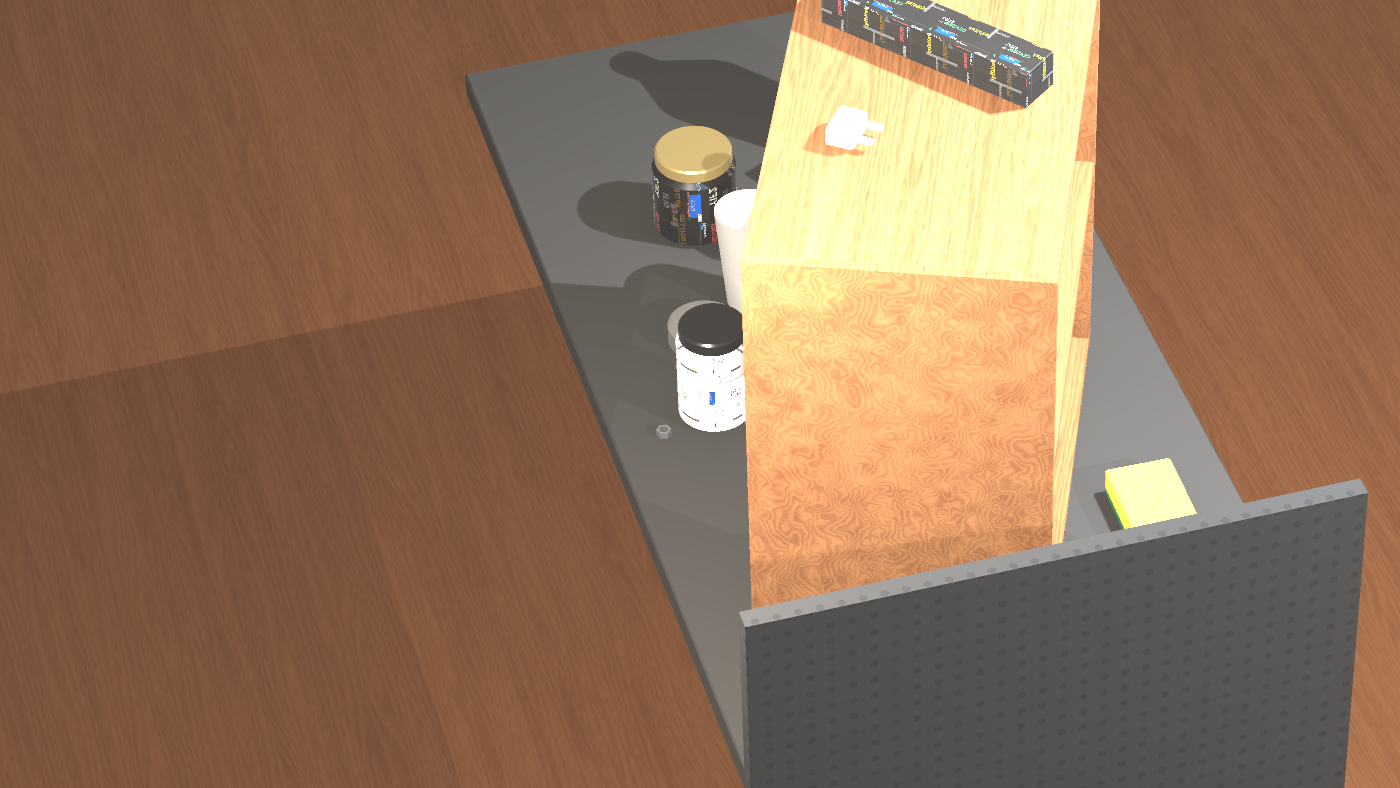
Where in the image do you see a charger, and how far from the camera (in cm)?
(850, 128), 433.4 cm

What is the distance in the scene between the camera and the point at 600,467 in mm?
6051

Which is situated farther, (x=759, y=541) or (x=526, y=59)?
(x=526, y=59)

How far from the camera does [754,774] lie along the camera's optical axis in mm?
4332

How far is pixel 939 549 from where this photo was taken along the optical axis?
14.505 feet

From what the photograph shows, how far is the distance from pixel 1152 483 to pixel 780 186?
1.826 feet

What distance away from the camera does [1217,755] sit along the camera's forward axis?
4.484m

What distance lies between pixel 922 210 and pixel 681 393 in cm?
53.4

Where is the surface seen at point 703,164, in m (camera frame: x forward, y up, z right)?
(4.915, 0.232, 0.004)

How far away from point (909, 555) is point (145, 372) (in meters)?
2.004

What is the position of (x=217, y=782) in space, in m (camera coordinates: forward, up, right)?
(5.659, -0.452, -0.561)

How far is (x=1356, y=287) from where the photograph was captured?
626.8cm

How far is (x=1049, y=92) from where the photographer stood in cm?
439.9

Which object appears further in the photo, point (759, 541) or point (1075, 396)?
point (1075, 396)

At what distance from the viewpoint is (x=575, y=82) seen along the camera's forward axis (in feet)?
17.007

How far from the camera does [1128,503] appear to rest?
4.617m

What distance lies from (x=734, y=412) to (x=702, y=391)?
0.044 meters

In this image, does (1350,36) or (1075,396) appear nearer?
(1075,396)
